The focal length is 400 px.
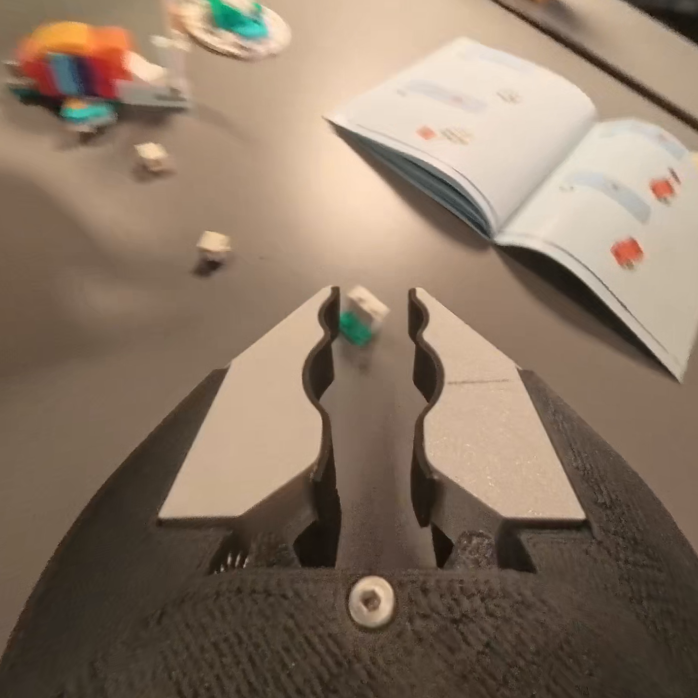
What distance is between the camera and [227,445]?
79 mm

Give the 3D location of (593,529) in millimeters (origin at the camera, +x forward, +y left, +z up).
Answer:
(61, -39, -28)

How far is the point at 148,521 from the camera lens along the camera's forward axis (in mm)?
68

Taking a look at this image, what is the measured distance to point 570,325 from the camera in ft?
0.66

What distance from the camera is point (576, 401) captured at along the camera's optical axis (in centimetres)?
18.3

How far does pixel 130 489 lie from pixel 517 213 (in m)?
0.24

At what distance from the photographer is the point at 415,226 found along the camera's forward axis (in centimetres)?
21.3

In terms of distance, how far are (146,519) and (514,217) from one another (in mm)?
233

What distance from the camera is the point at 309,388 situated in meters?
0.09

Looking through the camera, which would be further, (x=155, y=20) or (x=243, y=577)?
(x=155, y=20)

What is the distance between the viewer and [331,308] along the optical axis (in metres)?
0.12

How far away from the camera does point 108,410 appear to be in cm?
15.2

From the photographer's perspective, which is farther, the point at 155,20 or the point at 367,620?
the point at 155,20

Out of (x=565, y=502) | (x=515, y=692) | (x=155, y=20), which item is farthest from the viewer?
(x=155, y=20)

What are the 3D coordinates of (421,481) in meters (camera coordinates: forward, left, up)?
(0.075, -0.014, -0.024)

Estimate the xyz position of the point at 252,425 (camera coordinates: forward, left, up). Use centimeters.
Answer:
(8.3, 1.9, -1.5)

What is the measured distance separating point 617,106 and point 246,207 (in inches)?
12.71

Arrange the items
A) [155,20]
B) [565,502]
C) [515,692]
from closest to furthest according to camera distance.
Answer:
[515,692]
[565,502]
[155,20]

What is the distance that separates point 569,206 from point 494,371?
7.19 inches

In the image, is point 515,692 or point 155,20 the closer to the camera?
point 515,692

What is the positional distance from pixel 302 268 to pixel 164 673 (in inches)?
6.34

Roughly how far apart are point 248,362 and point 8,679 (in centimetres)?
6.2

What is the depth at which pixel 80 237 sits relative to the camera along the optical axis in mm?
179
